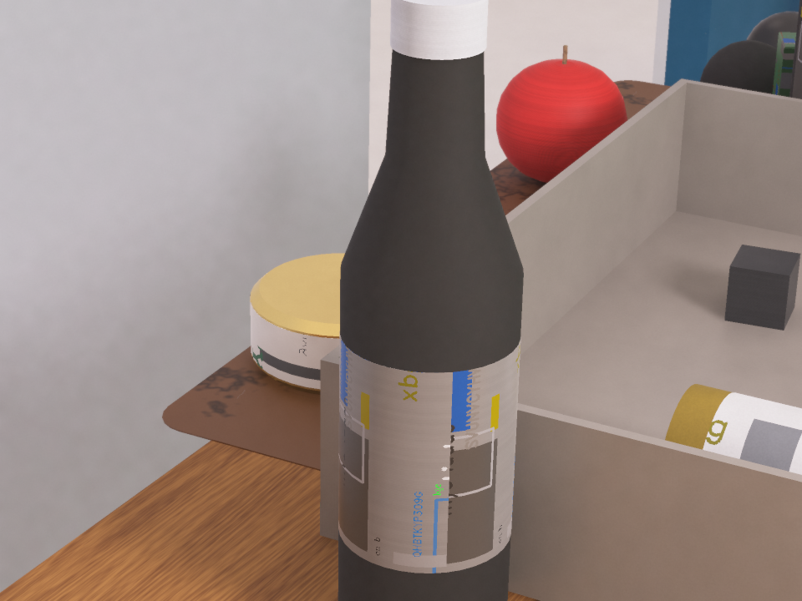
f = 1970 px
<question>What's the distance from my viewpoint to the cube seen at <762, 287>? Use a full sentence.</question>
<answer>The cube seen at <762, 287> is at a depth of 0.916 metres.</answer>
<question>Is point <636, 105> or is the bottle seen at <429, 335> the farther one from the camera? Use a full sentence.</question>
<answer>In this photo, of point <636, 105> and the bottle seen at <429, 335>, the more distant one is point <636, 105>.</answer>
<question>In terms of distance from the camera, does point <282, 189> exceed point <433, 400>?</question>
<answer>yes</answer>
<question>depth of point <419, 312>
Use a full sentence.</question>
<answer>The camera sees point <419, 312> at a depth of 0.618 metres.</answer>
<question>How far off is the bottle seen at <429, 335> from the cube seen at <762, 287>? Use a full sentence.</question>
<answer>The 3D distance between the cube seen at <762, 287> and the bottle seen at <429, 335> comes to 0.335 metres.</answer>
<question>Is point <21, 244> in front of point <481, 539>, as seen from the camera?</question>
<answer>no</answer>
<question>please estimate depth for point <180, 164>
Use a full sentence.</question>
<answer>The z-distance from the camera to point <180, 164> is 1.299 metres.</answer>
